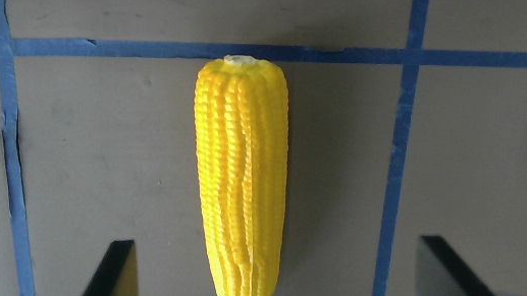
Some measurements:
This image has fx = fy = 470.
What distance is the corn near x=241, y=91 from the robot's fingertips, in centimeters? Digits only.
9.5
